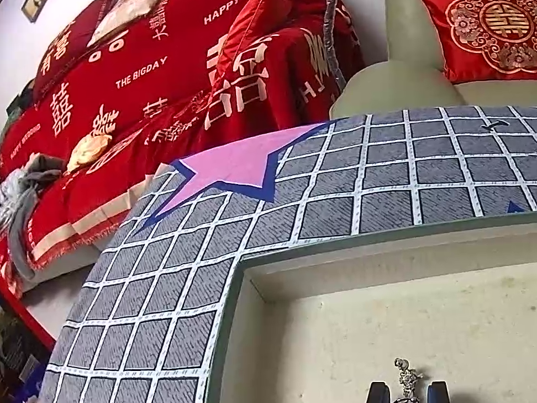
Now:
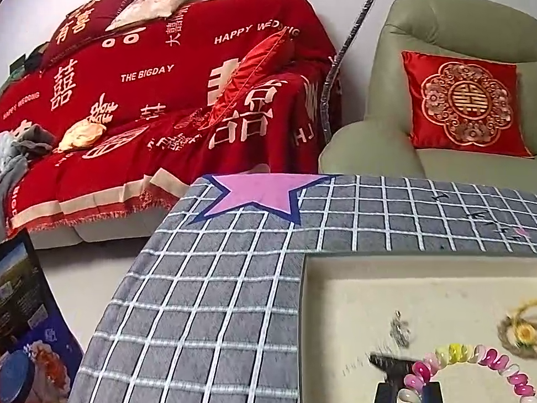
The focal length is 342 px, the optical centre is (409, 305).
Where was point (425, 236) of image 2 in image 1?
[481, 188]
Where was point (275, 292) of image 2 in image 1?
[217, 335]
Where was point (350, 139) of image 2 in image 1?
[368, 81]
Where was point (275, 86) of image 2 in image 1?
[264, 42]
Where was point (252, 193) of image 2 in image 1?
[221, 169]
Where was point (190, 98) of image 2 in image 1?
[192, 84]
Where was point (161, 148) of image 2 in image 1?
[158, 142]
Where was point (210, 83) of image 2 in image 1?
[209, 64]
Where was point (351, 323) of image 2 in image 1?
[339, 397]
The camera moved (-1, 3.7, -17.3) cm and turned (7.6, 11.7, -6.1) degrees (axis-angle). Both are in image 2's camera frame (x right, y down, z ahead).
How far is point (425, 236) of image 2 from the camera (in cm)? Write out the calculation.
In image 1: (481, 188)
Lens distortion: too large to triangulate
Depth by eye ≈ 41.1 cm
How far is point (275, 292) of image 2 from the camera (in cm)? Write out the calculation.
In image 1: (217, 335)
Lens distortion: too large to triangulate
Depth by eye ≈ 31.2 cm
